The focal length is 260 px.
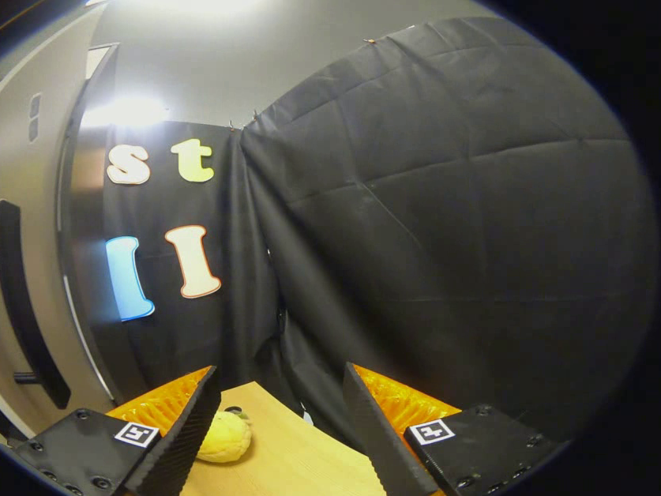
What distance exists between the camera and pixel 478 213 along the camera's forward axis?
544 mm

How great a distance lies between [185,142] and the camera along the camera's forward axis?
37.63 inches

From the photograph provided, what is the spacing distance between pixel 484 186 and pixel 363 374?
595 millimetres

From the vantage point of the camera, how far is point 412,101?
59.4cm

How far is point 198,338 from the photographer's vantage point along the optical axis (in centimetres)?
76.3

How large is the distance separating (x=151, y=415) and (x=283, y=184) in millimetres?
981

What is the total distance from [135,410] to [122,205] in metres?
0.905

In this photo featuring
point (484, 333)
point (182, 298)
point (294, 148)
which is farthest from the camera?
point (294, 148)

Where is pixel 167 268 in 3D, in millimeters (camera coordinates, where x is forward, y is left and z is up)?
(752, 572, -76)

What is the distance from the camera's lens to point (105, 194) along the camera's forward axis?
0.586m

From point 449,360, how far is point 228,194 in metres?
1.145

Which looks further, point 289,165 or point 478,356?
point 289,165

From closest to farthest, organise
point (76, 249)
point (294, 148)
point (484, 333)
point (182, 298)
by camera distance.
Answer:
point (76, 249) → point (484, 333) → point (182, 298) → point (294, 148)

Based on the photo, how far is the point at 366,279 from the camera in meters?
0.773

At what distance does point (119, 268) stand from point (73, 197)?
486 mm

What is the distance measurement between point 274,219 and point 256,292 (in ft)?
1.157

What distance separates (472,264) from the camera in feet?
1.866

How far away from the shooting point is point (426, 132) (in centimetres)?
59.2

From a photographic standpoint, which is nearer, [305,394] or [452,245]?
[452,245]

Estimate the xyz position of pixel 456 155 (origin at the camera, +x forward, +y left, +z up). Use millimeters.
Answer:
(553, -334, 267)

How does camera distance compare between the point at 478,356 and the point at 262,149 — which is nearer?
the point at 478,356

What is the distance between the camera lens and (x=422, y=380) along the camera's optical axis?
647mm

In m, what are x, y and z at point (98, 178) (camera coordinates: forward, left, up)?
(0.343, 0.476, 0.184)
